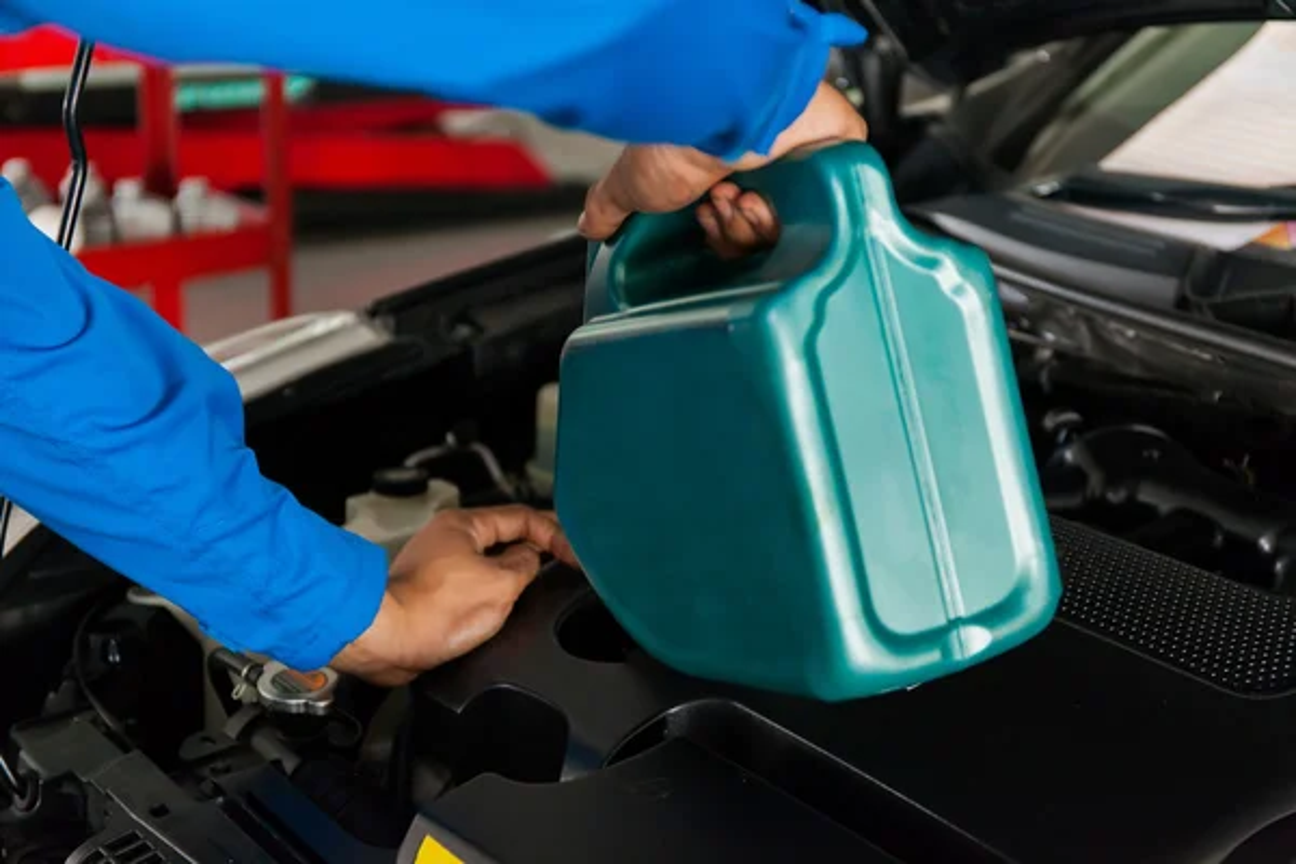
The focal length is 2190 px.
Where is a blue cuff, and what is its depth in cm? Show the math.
Location: (314, 597)
Edge pixels: (255, 651), (381, 547)
Size in the image = √((381 - 255)² + (651 - 547)²) = 163 px
Physical size ≈ 9.4 cm
Distance = focal length · physical size / size in the image = 2190 · 9.4 / 163 = 126.3 cm
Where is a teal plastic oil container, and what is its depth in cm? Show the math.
Location: (802, 446)
Edge pixels: (690, 212), (914, 683)
Size in the image = √((914 - 690)² + (683 - 212)²) = 522 px
Physical size ≈ 27.2 cm
Distance = focal length · physical size / size in the image = 2190 · 27.2 / 522 = 114.1 cm
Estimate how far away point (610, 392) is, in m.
1.22
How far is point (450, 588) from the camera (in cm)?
135.3
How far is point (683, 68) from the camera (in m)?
1.00
